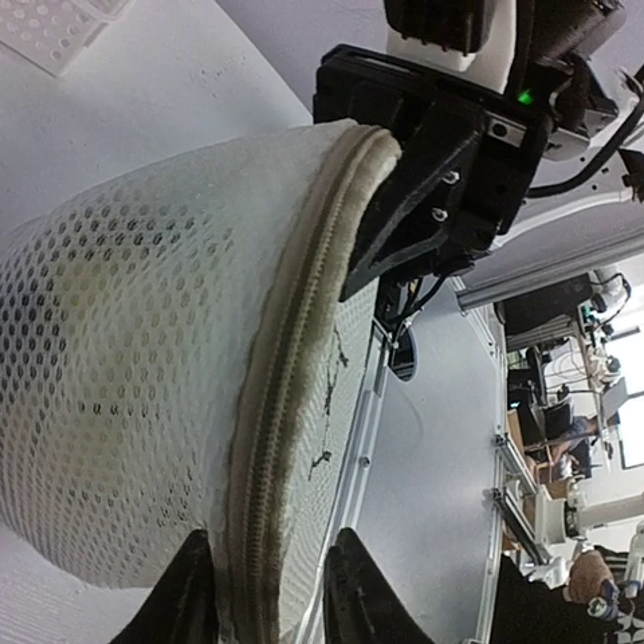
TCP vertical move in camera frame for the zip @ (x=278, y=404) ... up
